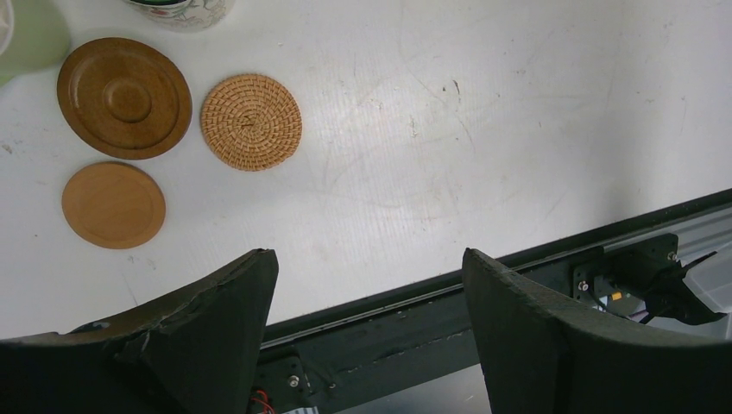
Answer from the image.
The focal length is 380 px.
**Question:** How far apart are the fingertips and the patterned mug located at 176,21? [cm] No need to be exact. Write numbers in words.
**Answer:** thirty centimetres

